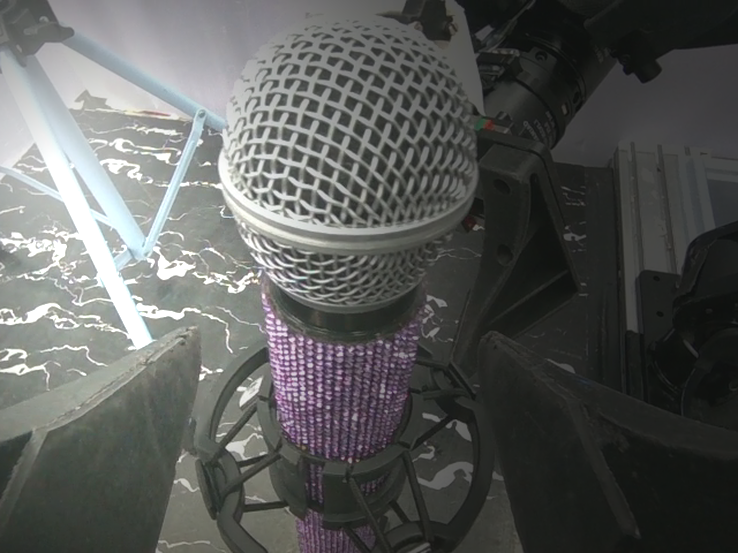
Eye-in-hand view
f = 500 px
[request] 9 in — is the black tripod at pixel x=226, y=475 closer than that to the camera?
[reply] yes
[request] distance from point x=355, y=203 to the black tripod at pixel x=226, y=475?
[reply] 4.3 in
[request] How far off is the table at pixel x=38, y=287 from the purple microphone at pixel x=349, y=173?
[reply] 21.6 in
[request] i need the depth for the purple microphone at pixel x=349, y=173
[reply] 3.2 in
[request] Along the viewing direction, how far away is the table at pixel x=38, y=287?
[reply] 19.9 in
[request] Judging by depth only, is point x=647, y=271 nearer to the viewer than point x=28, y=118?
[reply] no
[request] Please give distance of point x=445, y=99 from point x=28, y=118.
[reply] 12.6 in
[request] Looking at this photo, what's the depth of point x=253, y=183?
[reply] 3.4 in
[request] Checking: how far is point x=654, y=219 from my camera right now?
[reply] 21.1 in
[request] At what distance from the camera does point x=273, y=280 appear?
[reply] 4.1 in
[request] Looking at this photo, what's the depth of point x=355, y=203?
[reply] 3.3 in
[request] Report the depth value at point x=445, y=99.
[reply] 3.5 in
